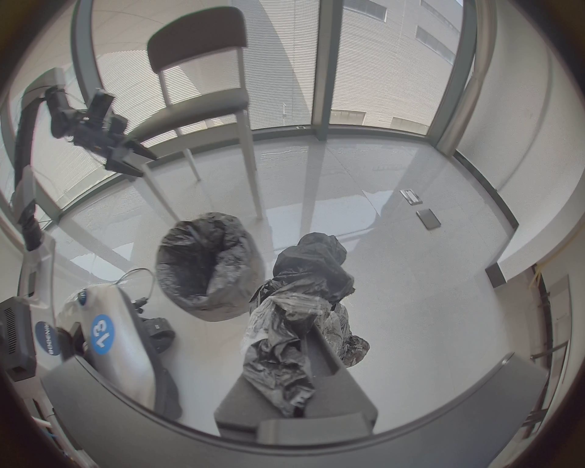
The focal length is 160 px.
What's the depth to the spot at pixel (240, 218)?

14.9 in

